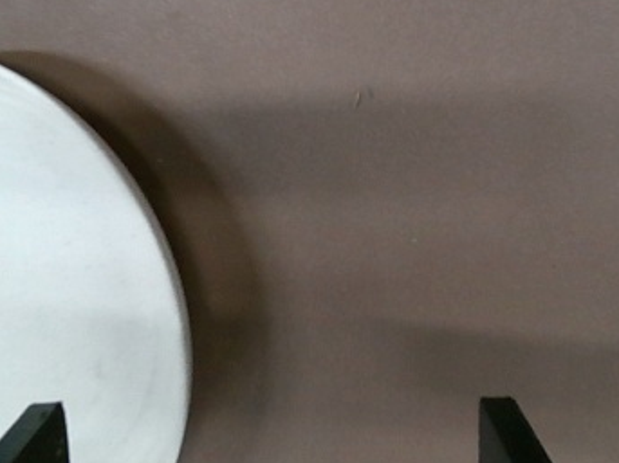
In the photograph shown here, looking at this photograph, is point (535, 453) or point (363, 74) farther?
point (363, 74)

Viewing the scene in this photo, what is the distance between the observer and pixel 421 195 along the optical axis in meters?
0.207

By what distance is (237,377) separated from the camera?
0.248m

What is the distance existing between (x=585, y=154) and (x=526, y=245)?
0.031 m

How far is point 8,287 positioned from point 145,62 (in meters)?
0.108

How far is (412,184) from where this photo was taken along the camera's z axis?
0.207m

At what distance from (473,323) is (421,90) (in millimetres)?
71

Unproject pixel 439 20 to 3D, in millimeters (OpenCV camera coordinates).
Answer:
(37, -59, 191)

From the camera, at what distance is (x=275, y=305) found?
235 mm

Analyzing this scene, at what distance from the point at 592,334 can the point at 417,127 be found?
0.252 feet

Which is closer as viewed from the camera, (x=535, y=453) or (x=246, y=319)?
(x=535, y=453)

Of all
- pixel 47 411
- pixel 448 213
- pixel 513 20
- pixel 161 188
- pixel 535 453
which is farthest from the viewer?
pixel 161 188

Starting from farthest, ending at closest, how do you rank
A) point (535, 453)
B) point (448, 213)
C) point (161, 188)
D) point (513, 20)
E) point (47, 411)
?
point (161, 188) > point (448, 213) > point (513, 20) > point (47, 411) > point (535, 453)

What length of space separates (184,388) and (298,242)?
0.198 feet

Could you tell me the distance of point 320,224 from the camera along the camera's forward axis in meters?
0.221

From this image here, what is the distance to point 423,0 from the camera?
19.1cm

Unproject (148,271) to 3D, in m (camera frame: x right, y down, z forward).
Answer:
(-0.055, 0.013, 0.244)

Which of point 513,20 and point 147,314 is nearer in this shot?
point 513,20

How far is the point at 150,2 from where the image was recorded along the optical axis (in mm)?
219

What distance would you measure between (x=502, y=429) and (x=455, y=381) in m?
0.084

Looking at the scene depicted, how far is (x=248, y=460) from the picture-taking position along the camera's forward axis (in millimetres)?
254

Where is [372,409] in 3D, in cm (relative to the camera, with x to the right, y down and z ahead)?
(2.0, 5.7, 23.1)

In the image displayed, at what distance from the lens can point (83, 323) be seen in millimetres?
263
